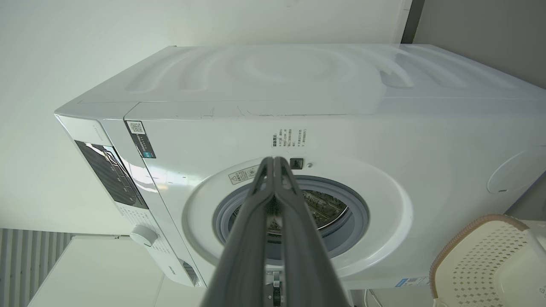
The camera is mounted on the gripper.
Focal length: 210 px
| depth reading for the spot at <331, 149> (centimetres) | 31.0 |
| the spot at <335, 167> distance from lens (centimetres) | 36.0 |
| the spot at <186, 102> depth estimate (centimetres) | 31.8 |
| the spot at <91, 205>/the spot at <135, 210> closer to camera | spot at <135, 210> |
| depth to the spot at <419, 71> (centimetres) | 42.1 |
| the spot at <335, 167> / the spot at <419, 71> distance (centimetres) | 28.0 |
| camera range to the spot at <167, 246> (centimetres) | 49.4 |
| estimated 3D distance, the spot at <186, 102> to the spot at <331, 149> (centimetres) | 23.1 |
